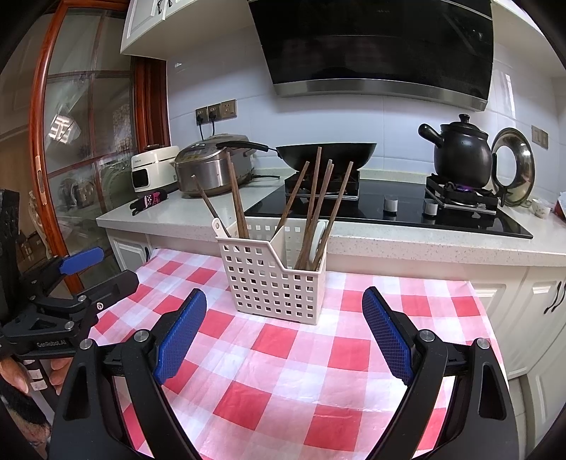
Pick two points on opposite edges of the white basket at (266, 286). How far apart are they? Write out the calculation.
Real size ≈ 17.1 cm
Edges: (266, 316), (270, 217)
Size in the image = √((270 - 266)² + (316 - 217)²) = 99 px
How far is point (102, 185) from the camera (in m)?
0.832
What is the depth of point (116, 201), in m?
0.940
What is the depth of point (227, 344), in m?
0.292
